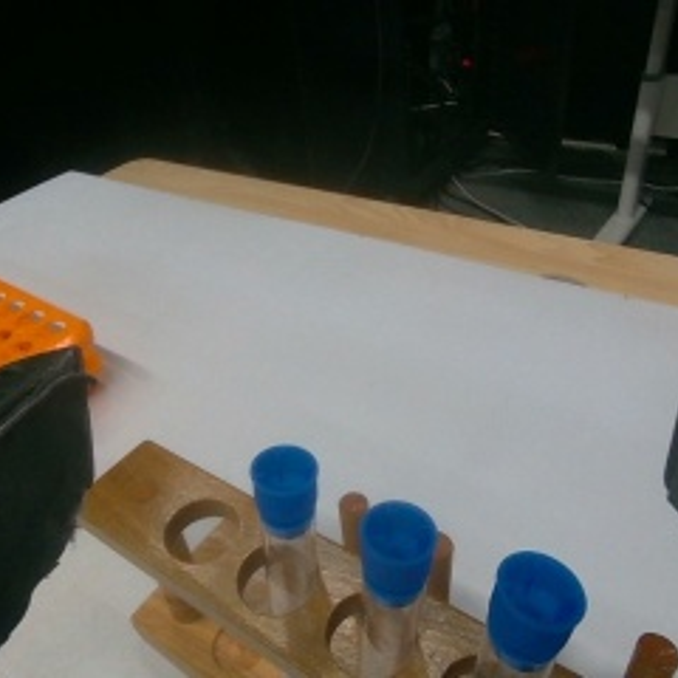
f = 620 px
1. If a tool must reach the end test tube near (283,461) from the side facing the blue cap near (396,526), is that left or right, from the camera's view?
Right
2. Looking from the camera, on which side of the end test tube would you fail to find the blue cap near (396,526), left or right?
Left
